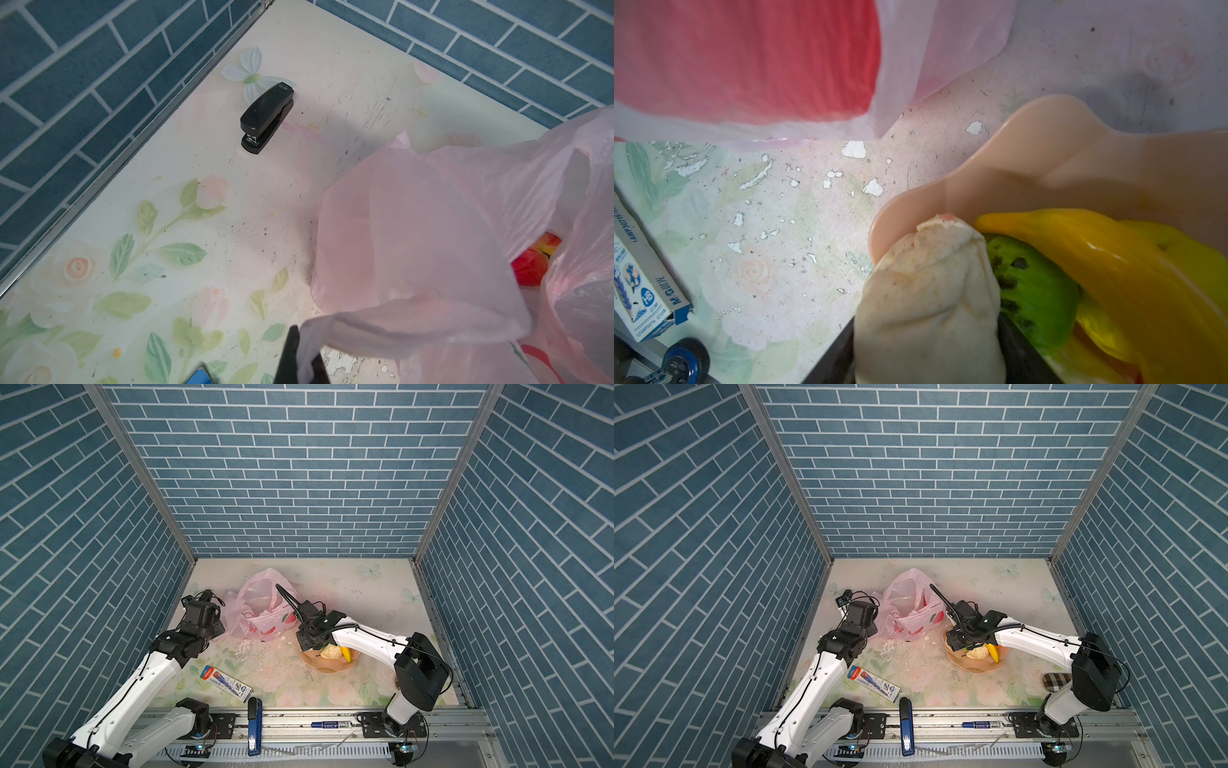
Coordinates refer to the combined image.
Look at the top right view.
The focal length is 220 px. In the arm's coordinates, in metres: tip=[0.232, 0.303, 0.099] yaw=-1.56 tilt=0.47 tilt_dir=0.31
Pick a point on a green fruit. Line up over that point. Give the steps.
Green fruit: at (1035, 292)
Spot straight below the gripper: (923, 324)
Error right in the image ≈ 0.051 m
Error up in the image ≈ 0.010 m
Image right, in the arm's axes = (cos(yaw), sin(yaw)) = (cos(-1.56), sin(-1.56)) = (0.011, -1.000)
Image up, in the arm's axes = (-sin(yaw), cos(yaw)) = (1.000, 0.011)
Move = error right · image right + error up · image up = 0.051 · (0.011, -1.000) + 0.010 · (1.000, 0.011) = (0.011, -0.051) m
New position = tip + move = (0.232, 0.303) + (0.011, -0.051) = (0.243, 0.252) m
Length of the move = √(0.011² + (-0.051)²) = 0.052 m
Already lined up (within 0.02 m)? 0.052 ≥ 0.02, so no
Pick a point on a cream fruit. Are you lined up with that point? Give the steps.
Cream fruit: at (930, 292)
Spot straight below the gripper: (923, 324)
Error right in the image ≈ 0.005 m
Error up in the image ≈ 0.021 m
Image right, in the arm's axes = (cos(yaw), sin(yaw)) = (cos(-1.56), sin(-1.56)) = (0.011, -1.000)
Image up, in the arm's axes = (-sin(yaw), cos(yaw)) = (1.000, 0.011)
Move = error right · image right + error up · image up = 0.005 · (0.011, -1.000) + 0.021 · (1.000, 0.011) = (0.021, -0.005) m
New position = tip + move = (0.232, 0.303) + (0.021, -0.005) = (0.253, 0.298) m
Length of the move = √(0.021² + (-0.005)²) = 0.022 m
Lined up (within 0.02 m)? 0.022 ≥ 0.02, so no
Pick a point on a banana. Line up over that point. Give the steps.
Banana: at (1096, 259)
Spot straight below the gripper: (923, 324)
Error right in the image ≈ 0.071 m
Error up in the image ≈ 0.027 m
Image right, in the arm's axes = (cos(yaw), sin(yaw)) = (cos(-1.56), sin(-1.56)) = (0.011, -1.000)
Image up, in the arm's axes = (-sin(yaw), cos(yaw)) = (1.000, 0.011)
Move = error right · image right + error up · image up = 0.071 · (0.011, -1.000) + 0.027 · (1.000, 0.011) = (0.028, -0.071) m
New position = tip + move = (0.232, 0.303) + (0.028, -0.071) = (0.260, 0.232) m
Length of the move = √(0.028² + (-0.071)²) = 0.076 m
Already lined up (within 0.02 m)? 0.076 ≥ 0.02, so no
